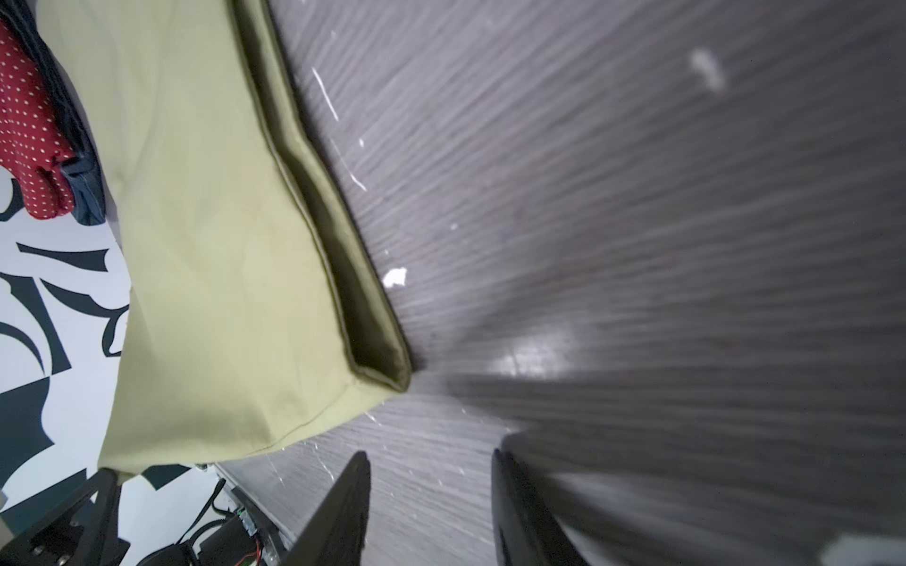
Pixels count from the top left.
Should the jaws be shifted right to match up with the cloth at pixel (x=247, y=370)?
No
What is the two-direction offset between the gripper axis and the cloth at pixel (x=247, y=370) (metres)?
The gripper should go 0.098 m to the left and 0.027 m down.
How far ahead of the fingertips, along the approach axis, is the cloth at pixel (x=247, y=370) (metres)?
0.072 m or so.
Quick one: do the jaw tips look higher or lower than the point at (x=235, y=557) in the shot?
The jaw tips are higher in the shot.
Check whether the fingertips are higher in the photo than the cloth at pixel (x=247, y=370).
No.
